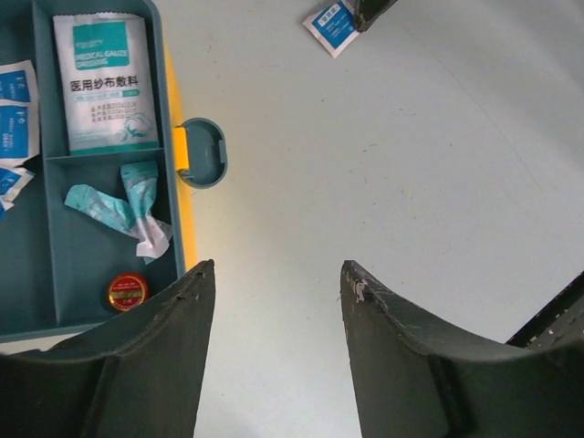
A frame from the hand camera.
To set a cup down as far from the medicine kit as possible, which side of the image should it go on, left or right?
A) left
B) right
B)
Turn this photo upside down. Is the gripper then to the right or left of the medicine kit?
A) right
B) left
B)
